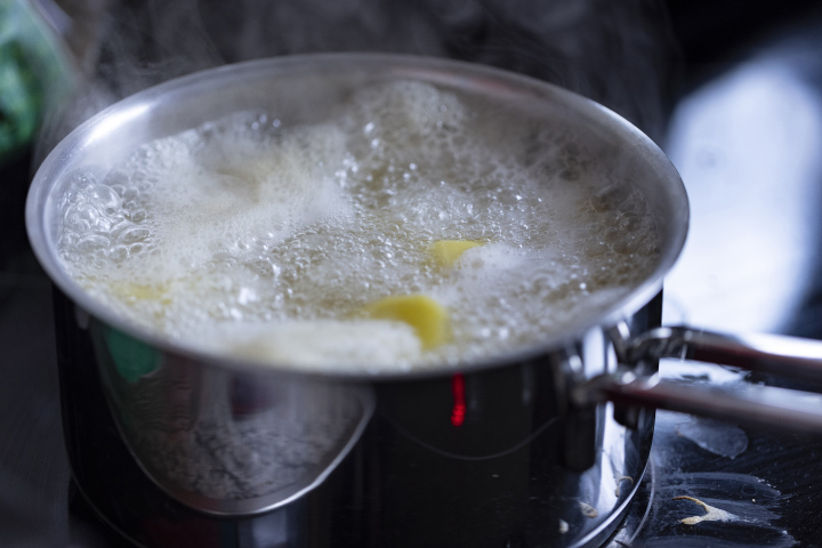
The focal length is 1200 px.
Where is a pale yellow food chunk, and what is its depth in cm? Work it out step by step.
Pixel: (416, 316)
Opposite edges: (371, 303), (450, 330)
Size in pixels = sqrt((450 - 371)^2 + (330 - 303)^2) = 83 px
Real size ≈ 2.2 cm
Depth = focal length * real size / size in pixels = 1200 * 2.2 / 83 = 31.8 cm
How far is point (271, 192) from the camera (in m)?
0.396
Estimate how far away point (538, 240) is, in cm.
36.7
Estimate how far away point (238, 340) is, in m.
0.312
